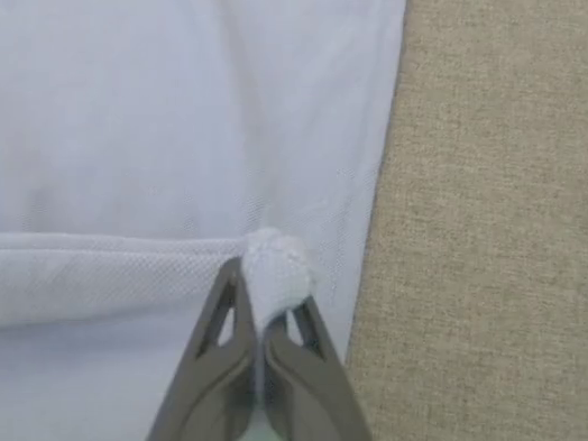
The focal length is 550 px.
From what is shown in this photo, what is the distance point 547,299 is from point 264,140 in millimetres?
120

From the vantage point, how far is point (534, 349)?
195 mm

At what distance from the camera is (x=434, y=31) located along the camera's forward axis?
25.7cm

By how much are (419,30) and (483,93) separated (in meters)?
0.043

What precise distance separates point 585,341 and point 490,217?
0.053m

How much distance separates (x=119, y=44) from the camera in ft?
0.811

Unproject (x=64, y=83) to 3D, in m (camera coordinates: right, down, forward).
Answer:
(-0.101, -0.060, 0.237)

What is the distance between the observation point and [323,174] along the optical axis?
0.715 feet

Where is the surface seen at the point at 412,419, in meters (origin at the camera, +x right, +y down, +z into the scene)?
(0.038, 0.065, 0.187)

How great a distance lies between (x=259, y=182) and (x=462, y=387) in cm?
10.2

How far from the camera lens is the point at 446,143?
228 mm

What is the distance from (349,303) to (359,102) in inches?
3.39

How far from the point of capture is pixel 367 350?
7.66 inches

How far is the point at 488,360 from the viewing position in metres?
0.193

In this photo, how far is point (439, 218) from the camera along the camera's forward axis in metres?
0.214

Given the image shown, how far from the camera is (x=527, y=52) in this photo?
0.253 meters

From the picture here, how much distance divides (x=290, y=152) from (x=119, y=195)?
69mm

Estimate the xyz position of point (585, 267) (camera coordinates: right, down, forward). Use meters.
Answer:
(0.105, 0.017, 0.207)
